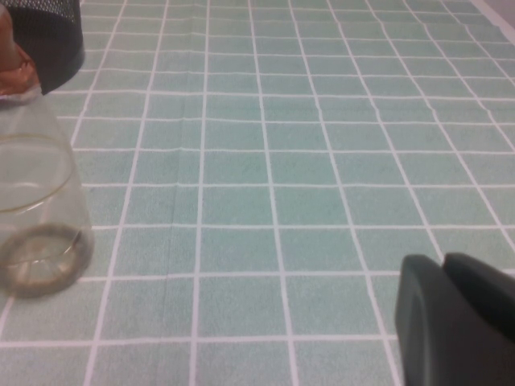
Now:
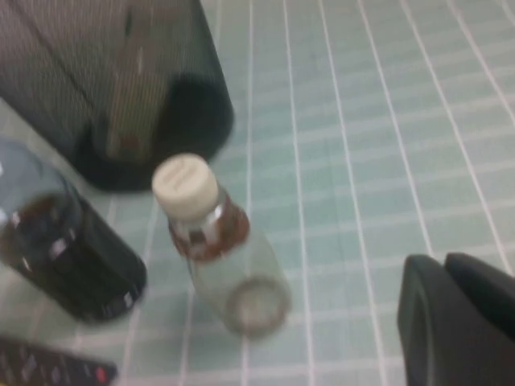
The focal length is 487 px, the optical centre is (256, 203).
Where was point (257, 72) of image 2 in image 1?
[122, 27]
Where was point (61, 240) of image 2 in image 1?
out of view
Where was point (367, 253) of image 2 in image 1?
[204, 218]
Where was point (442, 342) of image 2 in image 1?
on the gripper
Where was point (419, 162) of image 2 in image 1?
[281, 140]
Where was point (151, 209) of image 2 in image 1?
out of view
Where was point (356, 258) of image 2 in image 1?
[190, 221]
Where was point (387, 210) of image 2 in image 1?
[237, 178]
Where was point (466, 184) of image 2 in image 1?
[326, 167]
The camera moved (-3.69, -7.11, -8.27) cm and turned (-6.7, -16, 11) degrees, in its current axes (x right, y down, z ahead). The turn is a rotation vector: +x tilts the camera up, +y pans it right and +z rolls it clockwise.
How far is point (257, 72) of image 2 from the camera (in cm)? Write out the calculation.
In image 1: (122, 27)
Lens distortion: small
With the camera's turn undone = (122, 27) rotated by (6.7, 16, -11) degrees = (221, -14)
Parallax in y = -14 - 72 = -86 px
Pixels from centre = -14 - 203 = -217 px
Depth = (focal length × move down - pixels from centre × move ahead) / parallax = (487 × (-7.11) - (-217) × (-8.27)) / (-86) = (-3462.57 - 1794.59) / (-86) = -5257.16 / (-86) = 61.1 cm
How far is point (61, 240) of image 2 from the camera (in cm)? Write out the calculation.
In image 1: out of view, so can't triangulate
Depth by eye ≈ 33.6 cm
